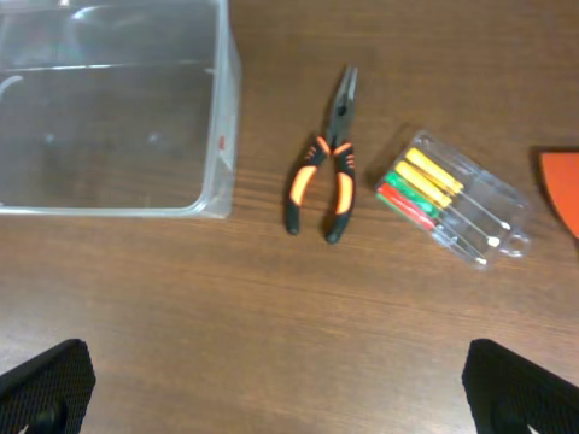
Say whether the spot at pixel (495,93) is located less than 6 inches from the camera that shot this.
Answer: no
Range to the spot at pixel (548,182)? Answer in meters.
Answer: 0.333 meters
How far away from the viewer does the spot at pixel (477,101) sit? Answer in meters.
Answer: 0.362 meters
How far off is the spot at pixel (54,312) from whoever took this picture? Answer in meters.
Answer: 0.380 meters
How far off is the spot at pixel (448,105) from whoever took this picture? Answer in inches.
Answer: 14.3 inches
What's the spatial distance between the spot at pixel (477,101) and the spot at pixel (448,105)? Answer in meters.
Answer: 0.025 meters
